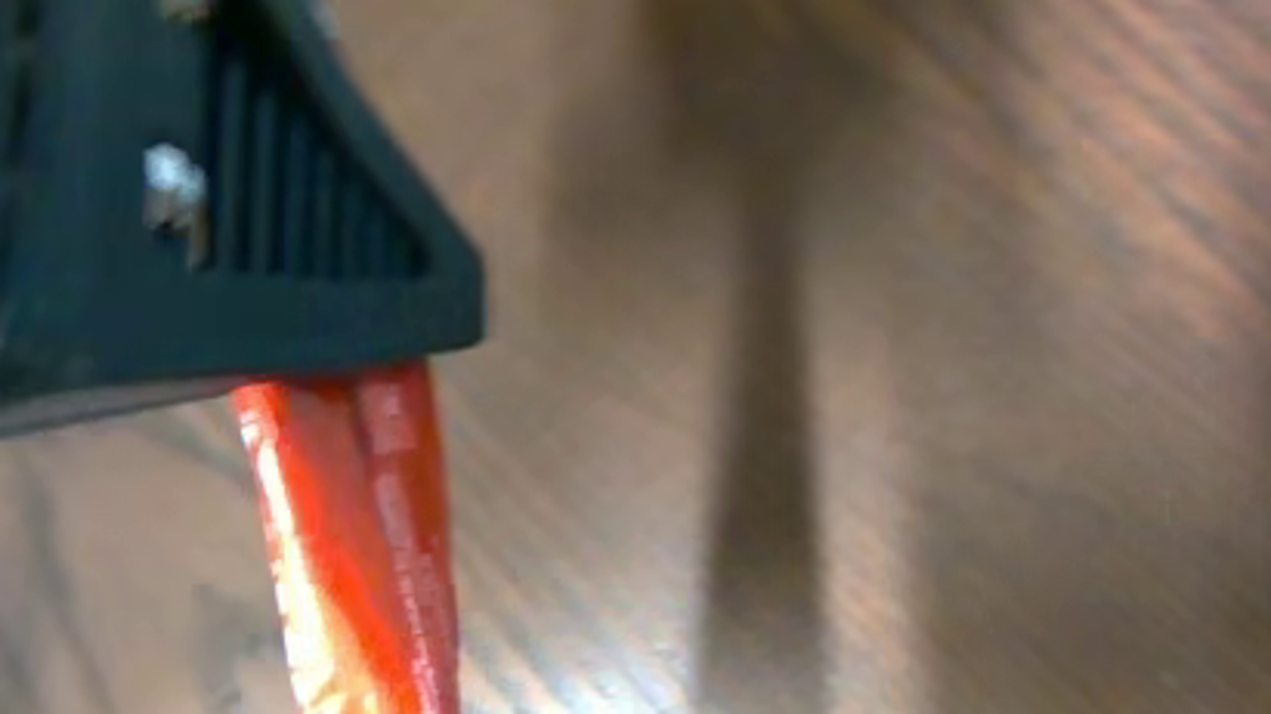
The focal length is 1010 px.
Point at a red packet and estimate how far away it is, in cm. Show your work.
Position in the image: (338, 434)
Endpoints: (304, 710), (455, 679)
Size in pixels = sqrt((455 - 304)**2 + (710 - 679)**2) = 154 px
Actual size ~ 1.9 cm
Depth = focal length * actual size / size in pixels = 1010 * 1.9 / 154 = 12.5 cm
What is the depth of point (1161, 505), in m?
0.230
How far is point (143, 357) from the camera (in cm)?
8.5
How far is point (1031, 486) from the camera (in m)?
0.235
